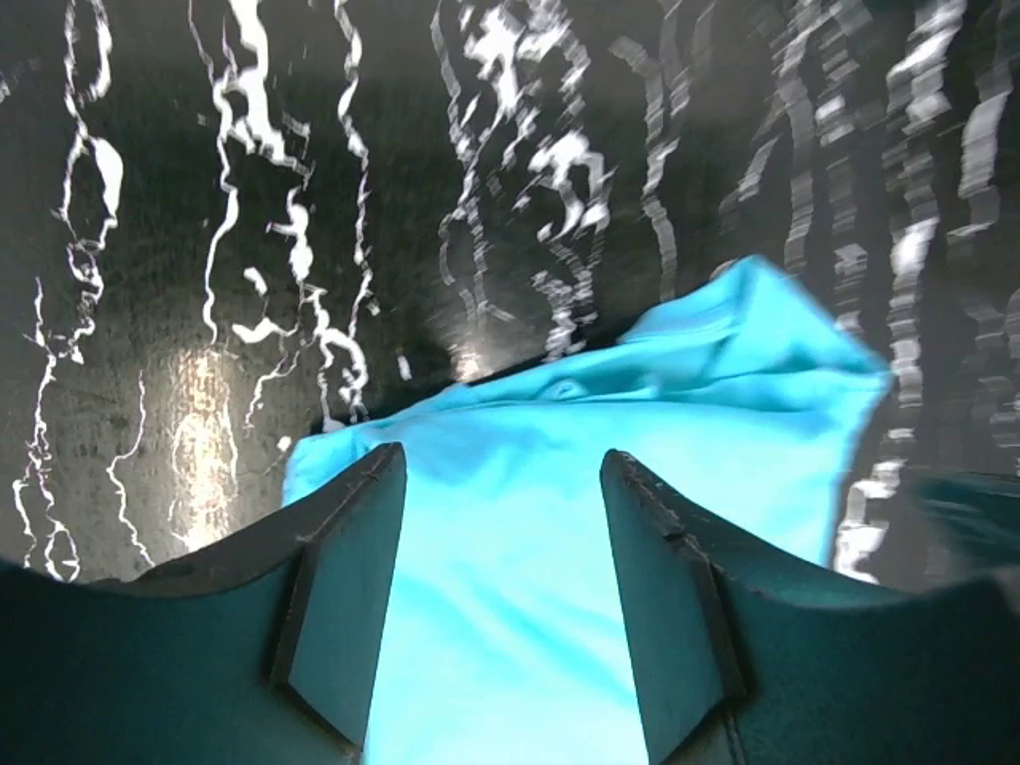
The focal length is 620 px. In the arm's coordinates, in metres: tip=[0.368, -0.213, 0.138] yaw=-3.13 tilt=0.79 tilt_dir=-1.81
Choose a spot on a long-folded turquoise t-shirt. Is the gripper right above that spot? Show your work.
Long-folded turquoise t-shirt: pixel (738, 391)
Where the gripper would land: (441, 405)
Offset right in the picture ≈ 0.141 m
Offset up in the picture ≈ 0.003 m
Picture right, in the arm's axes = (cos(yaw), sin(yaw)) = (cos(-3.13), sin(-3.13)) = (-1.000, -0.012)
Picture up, in the arm's axes = (-sin(yaw), cos(yaw)) = (0.012, -1.000)
Move = offset right * picture right + offset up * picture up = 0.141 * (-1.000, -0.012) + 0.003 * (0.012, -1.000) = (-0.141, -0.005) m
New position = tip + move = (0.368, -0.213) + (-0.141, -0.005) = (0.227, -0.218) m
Length of the move = sqrt((-0.141)^2 + (-0.005)^2) = 0.141 m
Lined up (within 0.02 m)? 0.141 >= 0.02, so no
